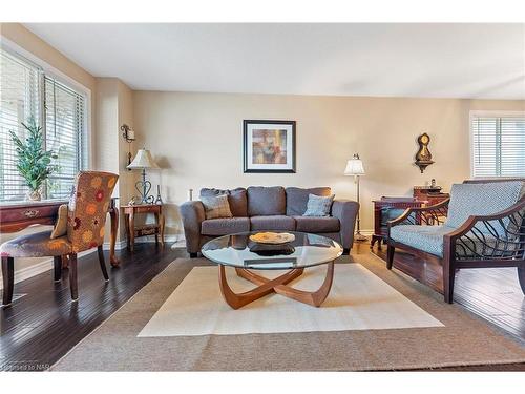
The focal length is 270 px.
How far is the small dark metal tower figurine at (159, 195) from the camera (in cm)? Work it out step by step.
Edges: (159, 184), (159, 204)
Actual span ~ 30.7 cm
Span in the image = 204 - 184 = 20 px
Distance from the camera = focal length * actual span / span in the image = 270 * 30.7 / 20 = 414.4 cm
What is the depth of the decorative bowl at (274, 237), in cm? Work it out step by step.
Edges: (249, 236), (294, 239)
Actual span ~ 36.8 cm
Span in the image = sqrt((294 - 249)**2 + (239 - 236)**2) = 45 px
Distance from the camera = focal length * actual span / span in the image = 270 * 36.8 / 45 = 220.8 cm
